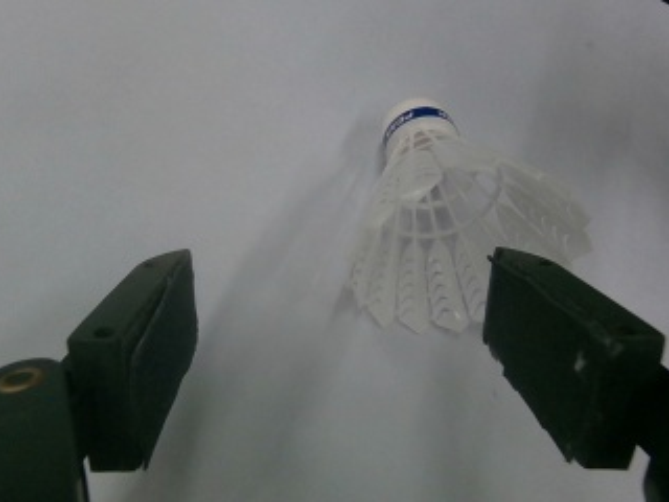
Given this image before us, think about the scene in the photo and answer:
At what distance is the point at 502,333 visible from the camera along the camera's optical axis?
0.095 m

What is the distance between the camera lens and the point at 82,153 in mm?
143

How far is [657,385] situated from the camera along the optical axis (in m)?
0.071

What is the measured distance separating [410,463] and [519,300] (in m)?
0.066

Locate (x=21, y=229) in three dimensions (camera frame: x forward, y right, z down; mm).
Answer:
(126, -93, -7)

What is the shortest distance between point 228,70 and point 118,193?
71 millimetres

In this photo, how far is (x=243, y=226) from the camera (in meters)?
0.148

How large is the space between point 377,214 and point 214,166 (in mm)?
59

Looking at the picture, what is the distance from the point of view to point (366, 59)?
0.202 metres

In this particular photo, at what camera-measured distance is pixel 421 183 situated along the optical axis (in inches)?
4.97

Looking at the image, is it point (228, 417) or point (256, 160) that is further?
point (256, 160)

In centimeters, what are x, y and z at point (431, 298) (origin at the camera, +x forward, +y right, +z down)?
(15.7, 3.2, 1.6)

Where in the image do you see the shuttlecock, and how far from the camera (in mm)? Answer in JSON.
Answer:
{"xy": [446, 224], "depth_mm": 172}

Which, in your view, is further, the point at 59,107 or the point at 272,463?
the point at 59,107

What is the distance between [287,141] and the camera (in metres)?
0.169

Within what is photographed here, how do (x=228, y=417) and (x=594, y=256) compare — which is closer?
(x=228, y=417)

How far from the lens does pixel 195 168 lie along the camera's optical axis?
153mm
